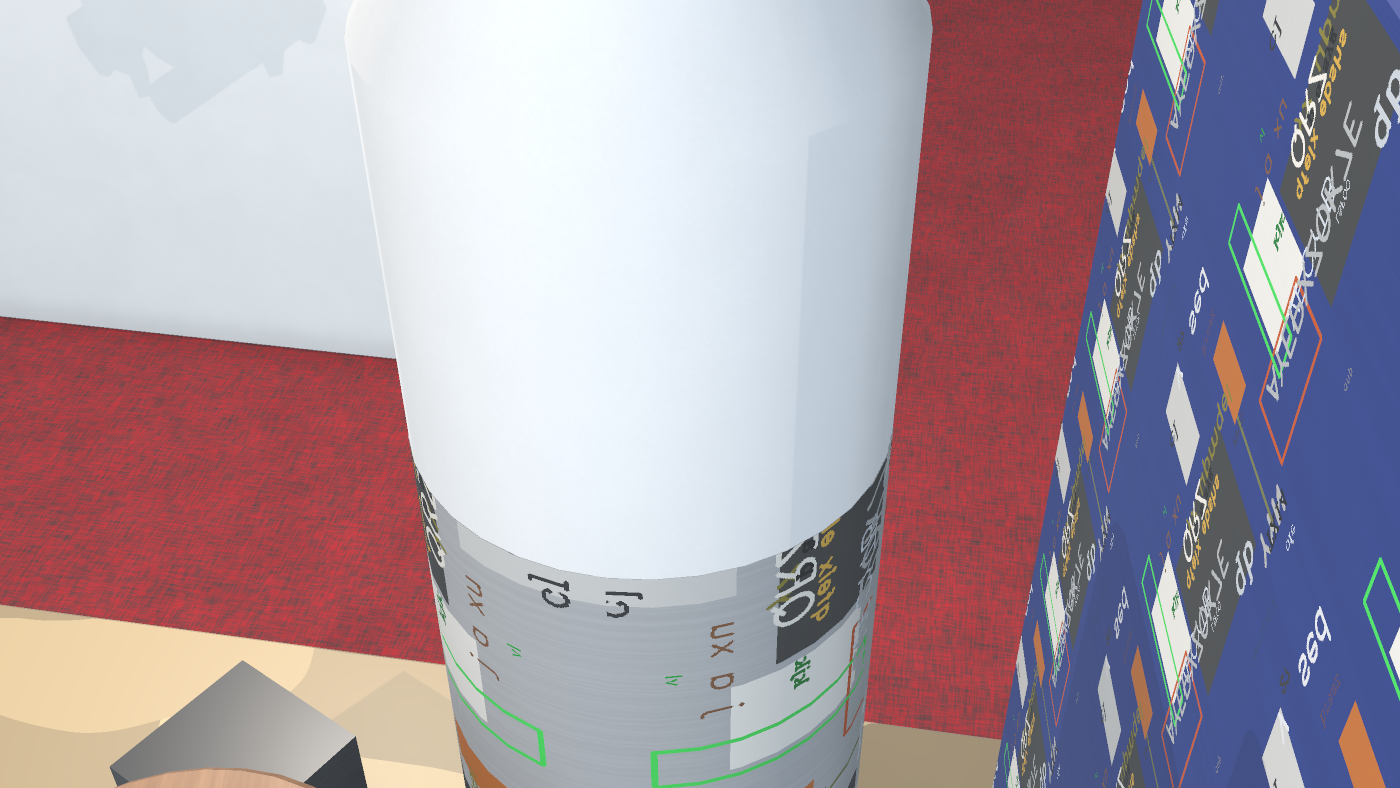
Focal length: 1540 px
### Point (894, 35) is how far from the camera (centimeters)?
21 cm

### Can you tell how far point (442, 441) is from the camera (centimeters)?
25 cm

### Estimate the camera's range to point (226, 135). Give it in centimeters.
141 cm

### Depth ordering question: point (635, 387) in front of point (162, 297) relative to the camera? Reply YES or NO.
YES

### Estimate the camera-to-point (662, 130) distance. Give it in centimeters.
20 cm

